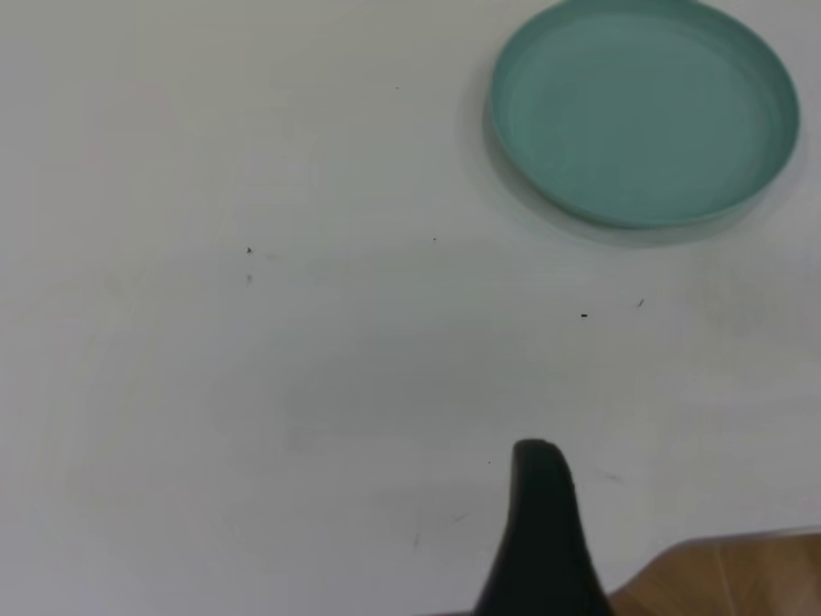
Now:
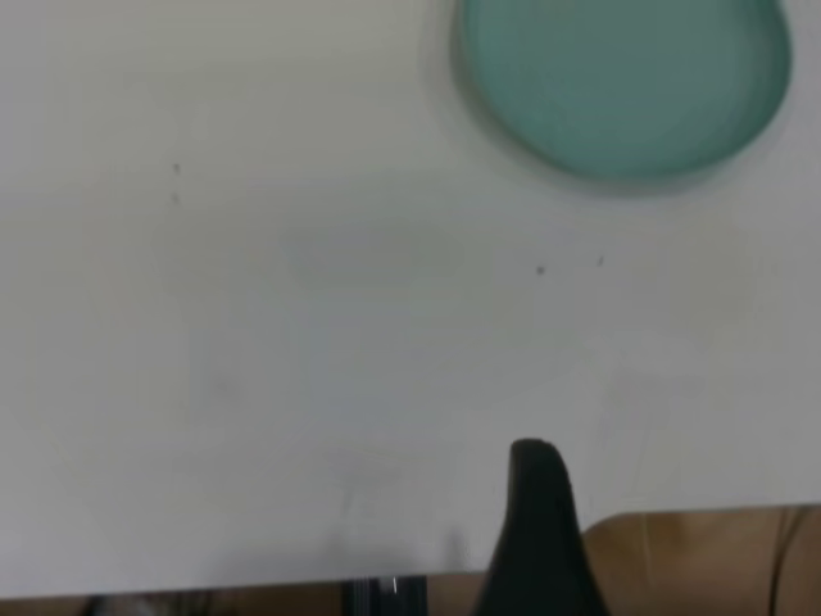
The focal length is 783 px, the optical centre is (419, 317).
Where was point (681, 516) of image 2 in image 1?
[752, 539]
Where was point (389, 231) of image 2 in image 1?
[442, 295]
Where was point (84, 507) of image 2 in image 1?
[175, 558]
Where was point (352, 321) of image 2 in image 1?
[413, 375]
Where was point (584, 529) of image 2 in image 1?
[655, 557]
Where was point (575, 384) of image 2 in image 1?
[630, 418]
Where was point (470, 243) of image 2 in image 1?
[516, 299]
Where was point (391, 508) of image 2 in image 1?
[463, 546]
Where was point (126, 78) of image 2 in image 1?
[208, 190]
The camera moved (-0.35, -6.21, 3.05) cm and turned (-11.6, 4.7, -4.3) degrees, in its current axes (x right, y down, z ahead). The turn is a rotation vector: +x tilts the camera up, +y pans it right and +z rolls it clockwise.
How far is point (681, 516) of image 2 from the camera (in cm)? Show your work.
Match in image 1: (752, 539)
Lens distortion: small
Without the rotation = (752, 539) rotated by (11.6, -4.7, 4.3) degrees = (657, 391)
Shift in y = 391 - 516 = -125 px
Pixels from centre = 391 - 317 = 74 px
Depth = (focal length * move down - pixels from centre * move ahead) / shift = (783 * (-6.21) - 74 * 3.05) / (-125) = (-4862.43 - 225.7) / (-125) = -5088.13 / (-125) = 40.7 cm
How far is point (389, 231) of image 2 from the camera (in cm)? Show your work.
Match in image 1: (442, 295)
Lens distortion: small
Without the rotation = (442, 295) rotated by (11.6, -4.7, 4.3) degrees = (385, 133)
Shift in y = 133 - 231 = -98 px
Pixels from centre = 133 - 317 = -184 px
Depth = (focal length * move down - pixels from centre * move ahead) / shift = (783 * (-6.21) - (-184) * 3.05) / (-98) = (-4862.43 - (-561.2)) / (-98) = -4301.23 / (-98) = 43.9 cm
